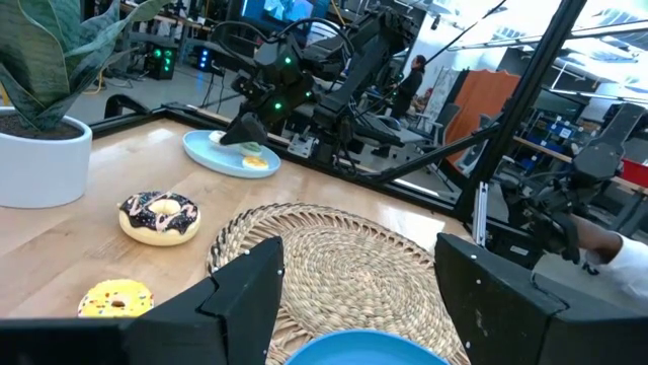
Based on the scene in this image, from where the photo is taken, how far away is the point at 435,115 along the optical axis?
4.017 m

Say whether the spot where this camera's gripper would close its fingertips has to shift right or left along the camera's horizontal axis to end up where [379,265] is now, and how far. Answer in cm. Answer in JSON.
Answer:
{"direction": "right", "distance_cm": 6.3}

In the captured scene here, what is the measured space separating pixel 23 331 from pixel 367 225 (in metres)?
0.549

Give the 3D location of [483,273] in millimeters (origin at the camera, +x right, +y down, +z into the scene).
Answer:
(37, 21, 77)

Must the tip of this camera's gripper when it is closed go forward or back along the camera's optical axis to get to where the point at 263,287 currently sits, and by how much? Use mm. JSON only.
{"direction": "back", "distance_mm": 27}

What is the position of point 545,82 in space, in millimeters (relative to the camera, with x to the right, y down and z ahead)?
(447, -213, 665)

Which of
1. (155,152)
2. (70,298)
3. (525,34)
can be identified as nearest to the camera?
(70,298)

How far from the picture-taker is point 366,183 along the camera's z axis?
0.775 metres

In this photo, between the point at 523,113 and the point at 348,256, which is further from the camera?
the point at 523,113

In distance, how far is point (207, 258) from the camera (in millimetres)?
355

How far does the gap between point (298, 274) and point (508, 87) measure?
12.426ft

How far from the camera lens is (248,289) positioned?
0.071 metres

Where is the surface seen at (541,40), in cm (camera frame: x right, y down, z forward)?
(43.4, -29.6, 65.6)

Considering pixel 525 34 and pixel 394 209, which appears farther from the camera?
pixel 525 34

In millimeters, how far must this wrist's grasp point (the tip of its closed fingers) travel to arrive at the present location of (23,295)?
290

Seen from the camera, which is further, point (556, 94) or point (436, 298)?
point (556, 94)

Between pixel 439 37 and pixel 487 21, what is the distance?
622mm

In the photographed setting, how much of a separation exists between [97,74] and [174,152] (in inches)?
9.70

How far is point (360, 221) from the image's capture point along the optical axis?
576 mm

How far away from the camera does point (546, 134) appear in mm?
4292

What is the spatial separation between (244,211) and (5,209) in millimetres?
254

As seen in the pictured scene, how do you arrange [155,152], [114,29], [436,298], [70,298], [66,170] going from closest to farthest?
[70,298]
[114,29]
[66,170]
[436,298]
[155,152]

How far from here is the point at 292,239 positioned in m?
0.446

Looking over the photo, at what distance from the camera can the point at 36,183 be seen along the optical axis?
1.076 ft

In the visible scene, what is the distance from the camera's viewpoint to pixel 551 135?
4269 mm

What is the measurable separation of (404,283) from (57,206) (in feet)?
1.369

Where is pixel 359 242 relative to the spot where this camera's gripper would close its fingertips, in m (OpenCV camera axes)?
(0.041, 0.067, 0.393)
